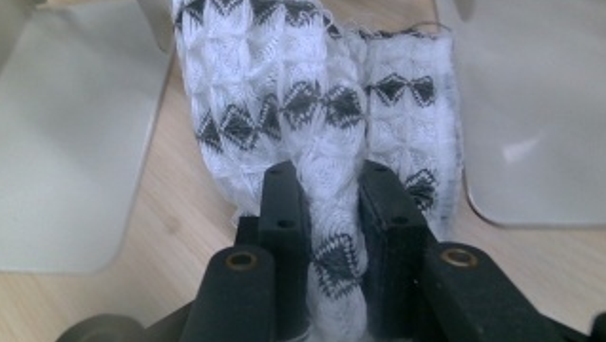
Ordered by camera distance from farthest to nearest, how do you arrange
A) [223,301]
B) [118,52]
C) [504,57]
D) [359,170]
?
[118,52] → [504,57] → [359,170] → [223,301]

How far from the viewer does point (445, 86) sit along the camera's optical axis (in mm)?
112

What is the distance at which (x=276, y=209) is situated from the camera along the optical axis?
80mm

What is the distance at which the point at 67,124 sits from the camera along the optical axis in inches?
6.56

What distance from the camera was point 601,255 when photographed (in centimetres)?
11.8

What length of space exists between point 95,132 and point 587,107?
18.0 centimetres

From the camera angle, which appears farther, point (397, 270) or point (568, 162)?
point (568, 162)

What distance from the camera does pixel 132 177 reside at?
0.15m

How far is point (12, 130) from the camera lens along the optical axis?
168mm

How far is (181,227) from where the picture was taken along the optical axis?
13.8 cm

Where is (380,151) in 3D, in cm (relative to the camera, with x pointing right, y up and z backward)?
(2.0, 0.5, -10.6)

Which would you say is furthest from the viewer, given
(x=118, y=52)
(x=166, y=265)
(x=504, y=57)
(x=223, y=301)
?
(x=118, y=52)

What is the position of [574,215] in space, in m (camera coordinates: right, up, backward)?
(0.080, -0.013, -0.124)

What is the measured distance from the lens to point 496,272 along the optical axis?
6.7cm

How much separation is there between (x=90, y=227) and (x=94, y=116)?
5.1 centimetres

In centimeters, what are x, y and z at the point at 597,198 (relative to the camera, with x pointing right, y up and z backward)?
(8.8, -0.8, -12.5)

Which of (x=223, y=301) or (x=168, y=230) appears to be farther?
(x=168, y=230)

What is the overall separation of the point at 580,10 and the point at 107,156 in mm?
191

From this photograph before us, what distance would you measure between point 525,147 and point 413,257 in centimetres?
8.3

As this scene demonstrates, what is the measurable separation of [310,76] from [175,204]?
2.91 inches

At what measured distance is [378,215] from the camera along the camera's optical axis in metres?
0.08

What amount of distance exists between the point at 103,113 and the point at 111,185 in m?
0.04
